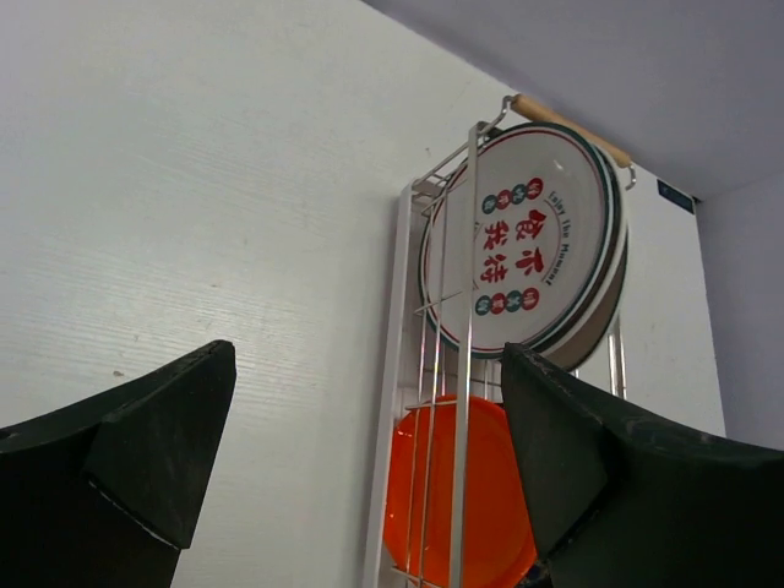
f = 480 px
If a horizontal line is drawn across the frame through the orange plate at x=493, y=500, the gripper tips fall above it.
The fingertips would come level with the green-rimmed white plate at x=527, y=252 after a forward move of 8 in.
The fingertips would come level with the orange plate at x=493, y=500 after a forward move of 1 in.
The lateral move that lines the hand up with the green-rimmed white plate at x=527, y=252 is 5 in right.
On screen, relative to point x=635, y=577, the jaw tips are higher.
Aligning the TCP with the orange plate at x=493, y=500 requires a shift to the right.
